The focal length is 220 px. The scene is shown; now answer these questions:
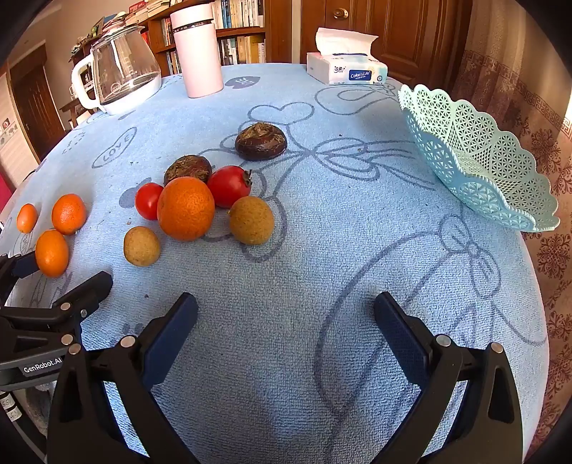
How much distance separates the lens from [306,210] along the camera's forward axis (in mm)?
146

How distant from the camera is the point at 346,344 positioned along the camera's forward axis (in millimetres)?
97

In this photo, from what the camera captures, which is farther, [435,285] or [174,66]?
[174,66]

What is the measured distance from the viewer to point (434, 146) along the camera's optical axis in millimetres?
119

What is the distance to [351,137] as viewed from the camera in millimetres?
199

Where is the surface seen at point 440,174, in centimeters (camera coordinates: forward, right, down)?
(14.0, 12.7, -4.8)

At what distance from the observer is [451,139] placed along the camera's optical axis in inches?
7.93

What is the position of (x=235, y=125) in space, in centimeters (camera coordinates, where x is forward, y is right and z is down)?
(21.3, -5.2, -11.7)

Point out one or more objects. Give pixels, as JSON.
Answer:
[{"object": "glass kettle", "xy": [121, 68]}, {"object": "kumquat", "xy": [52, 252]}]

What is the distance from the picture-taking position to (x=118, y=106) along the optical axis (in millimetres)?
288

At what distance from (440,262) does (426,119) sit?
0.186 meters

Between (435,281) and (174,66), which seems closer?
(435,281)

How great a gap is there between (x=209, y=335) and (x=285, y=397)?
0.049 meters

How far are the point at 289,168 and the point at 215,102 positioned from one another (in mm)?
190

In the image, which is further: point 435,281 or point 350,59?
point 350,59

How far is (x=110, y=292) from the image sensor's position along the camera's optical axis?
0.363 feet

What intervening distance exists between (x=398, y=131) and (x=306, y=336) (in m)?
0.239

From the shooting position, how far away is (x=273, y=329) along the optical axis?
0.103 metres
